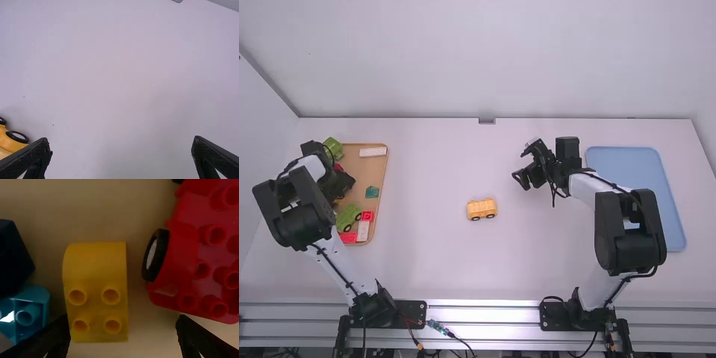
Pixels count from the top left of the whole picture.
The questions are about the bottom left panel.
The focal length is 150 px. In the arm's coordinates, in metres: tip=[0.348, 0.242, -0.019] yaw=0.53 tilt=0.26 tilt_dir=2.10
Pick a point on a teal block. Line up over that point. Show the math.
Teal block: at (27, 311)
Going straight down, the gripper lands at: (123, 322)
Error right in the image ~ -0.051 m
Error up in the image ~ 0.015 m
Image right, in the arm's axes = (cos(yaw), sin(yaw)) = (cos(0.53), sin(0.53)) = (0.863, 0.506)
Image up, in the arm's axes = (-sin(yaw), cos(yaw)) = (-0.506, 0.863)
Move = error right * image right + error up * image up = -0.051 * (0.863, 0.506) + 0.015 * (-0.506, 0.863) = (-0.052, -0.013) m
Goal = tip + move = (0.348, 0.242) + (-0.052, -0.013) = (0.296, 0.229) m
Length of the move = sqrt((-0.052)**2 + (-0.013)**2) = 0.054 m
Lined up before moving (within 0.02 m)? 0.054 >= 0.02, so no
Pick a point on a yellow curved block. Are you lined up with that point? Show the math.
Yellow curved block: at (97, 291)
Going straight down, the gripper lands at: (123, 322)
Error right in the image ~ -0.012 m
Error up in the image ~ 0.028 m
Image right, in the arm's axes = (cos(yaw), sin(yaw)) = (cos(0.53), sin(0.53)) = (0.863, 0.506)
Image up, in the arm's axes = (-sin(yaw), cos(yaw)) = (-0.506, 0.863)
Move = error right * image right + error up * image up = -0.012 * (0.863, 0.506) + 0.028 * (-0.506, 0.863) = (-0.025, 0.018) m
Goal = tip + move = (0.348, 0.242) + (-0.025, 0.018) = (0.323, 0.260) m
Length of the move = sqrt((-0.025)**2 + 0.018**2) = 0.031 m
Lined up (within 0.02 m)? 0.031 >= 0.02, so no
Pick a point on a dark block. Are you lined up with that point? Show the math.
Dark block: at (12, 258)
Going straight down, the gripper lands at: (123, 322)
Error right in the image ~ -0.055 m
Error up in the image ~ 0.044 m
Image right, in the arm's axes = (cos(yaw), sin(yaw)) = (cos(0.53), sin(0.53)) = (0.863, 0.506)
Image up, in the arm's axes = (-sin(yaw), cos(yaw)) = (-0.506, 0.863)
Move = error right * image right + error up * image up = -0.055 * (0.863, 0.506) + 0.044 * (-0.506, 0.863) = (-0.070, 0.010) m
Goal = tip + move = (0.348, 0.242) + (-0.070, 0.010) = (0.278, 0.252) m
Length of the move = sqrt((-0.070)**2 + 0.010**2) = 0.071 m
Lined up (within 0.02 m)? 0.071 >= 0.02, so no
